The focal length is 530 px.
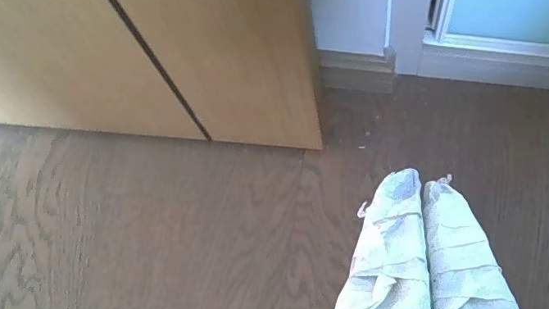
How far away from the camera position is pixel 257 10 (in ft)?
1.55

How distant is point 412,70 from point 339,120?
0.13 m

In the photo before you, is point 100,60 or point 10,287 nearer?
point 100,60

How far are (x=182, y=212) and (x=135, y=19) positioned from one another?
0.32 m

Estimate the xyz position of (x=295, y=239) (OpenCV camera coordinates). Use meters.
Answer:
(0.029, 0.116, 0.725)

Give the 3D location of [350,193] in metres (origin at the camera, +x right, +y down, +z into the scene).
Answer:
(0.106, 0.053, 0.738)

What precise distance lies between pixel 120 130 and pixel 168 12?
0.32 m

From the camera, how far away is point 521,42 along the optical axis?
0.71 metres

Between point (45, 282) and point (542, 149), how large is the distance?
2.312 feet

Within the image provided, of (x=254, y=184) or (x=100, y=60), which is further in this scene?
(x=254, y=184)

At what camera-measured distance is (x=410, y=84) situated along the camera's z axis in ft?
2.58

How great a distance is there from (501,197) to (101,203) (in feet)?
1.81

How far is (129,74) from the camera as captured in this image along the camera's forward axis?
0.62 m

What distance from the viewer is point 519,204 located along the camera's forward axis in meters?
0.70

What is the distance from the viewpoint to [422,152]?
745 mm

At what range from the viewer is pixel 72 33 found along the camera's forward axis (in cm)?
55.6

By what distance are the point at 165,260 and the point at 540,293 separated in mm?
503

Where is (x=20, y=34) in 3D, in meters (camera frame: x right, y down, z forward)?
(-0.239, -0.113, 0.576)

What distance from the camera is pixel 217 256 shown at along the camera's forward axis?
732 mm

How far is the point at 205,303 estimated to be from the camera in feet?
2.33
